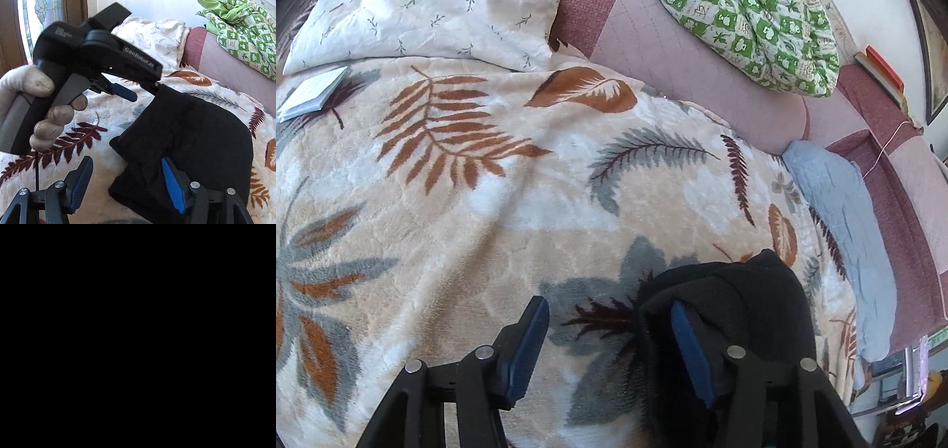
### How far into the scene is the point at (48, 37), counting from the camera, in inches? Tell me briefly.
Close to 3.0 inches.

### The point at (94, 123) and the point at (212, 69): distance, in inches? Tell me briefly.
I'd say 19.3 inches.

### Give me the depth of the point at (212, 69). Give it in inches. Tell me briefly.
Its depth is about 18.1 inches.

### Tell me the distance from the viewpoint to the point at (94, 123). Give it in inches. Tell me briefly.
Roughly 8.5 inches from the viewpoint.

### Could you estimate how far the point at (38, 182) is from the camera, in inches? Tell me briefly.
The point at (38, 182) sits about 4.7 inches away.

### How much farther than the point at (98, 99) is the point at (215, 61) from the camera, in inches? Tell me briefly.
It's 6.9 inches deeper.

